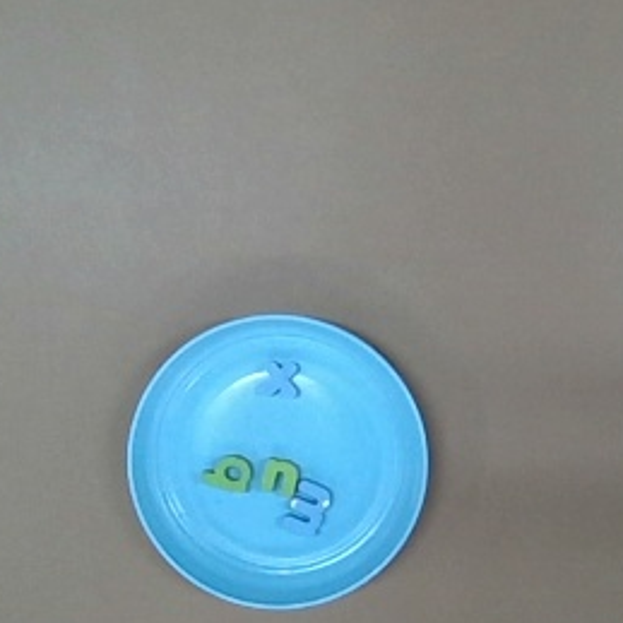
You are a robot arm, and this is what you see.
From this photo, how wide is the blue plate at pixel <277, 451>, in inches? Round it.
Approx. 8 inches.
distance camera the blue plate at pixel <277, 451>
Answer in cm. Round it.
Approx. 64 centimetres.
